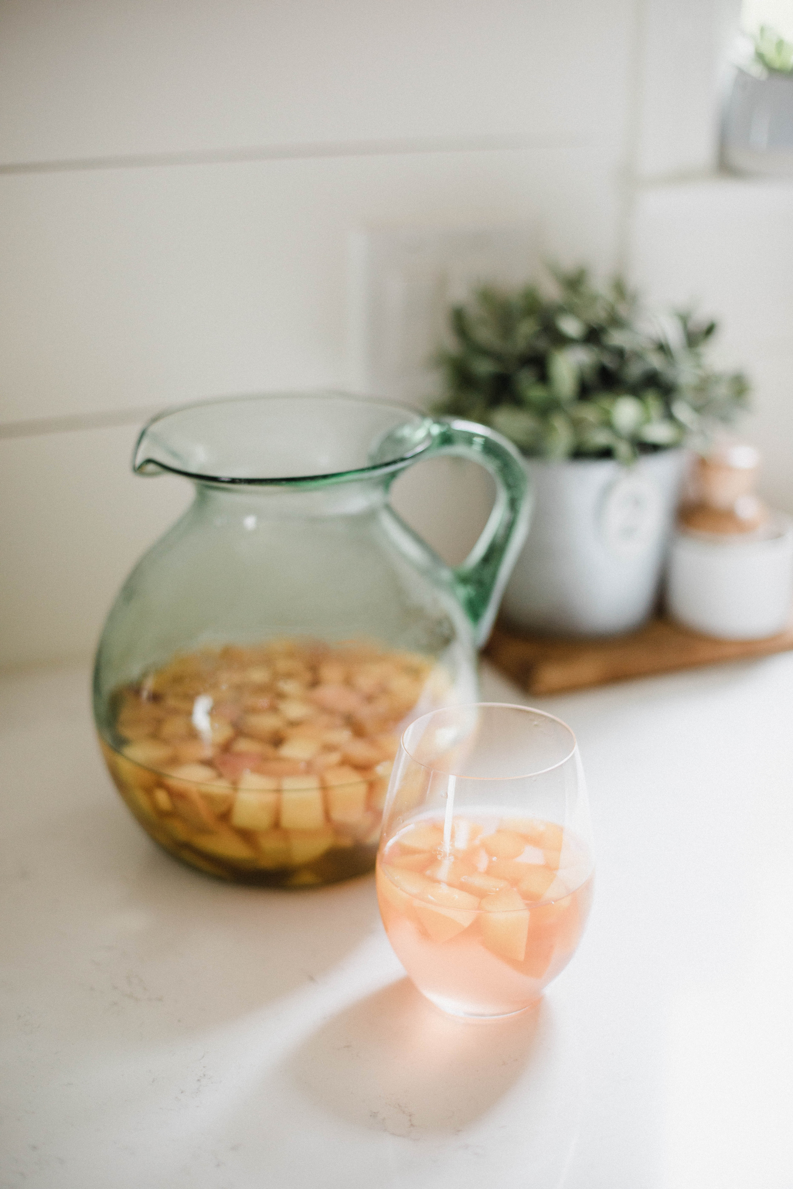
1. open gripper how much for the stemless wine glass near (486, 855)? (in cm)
9.1cm
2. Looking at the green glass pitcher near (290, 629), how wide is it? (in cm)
24.2cm
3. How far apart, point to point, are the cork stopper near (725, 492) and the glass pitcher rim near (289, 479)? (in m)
0.369m
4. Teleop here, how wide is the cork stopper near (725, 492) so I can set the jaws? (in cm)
5.7cm
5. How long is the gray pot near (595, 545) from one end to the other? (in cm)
13.5cm
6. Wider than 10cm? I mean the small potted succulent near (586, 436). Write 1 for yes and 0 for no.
1
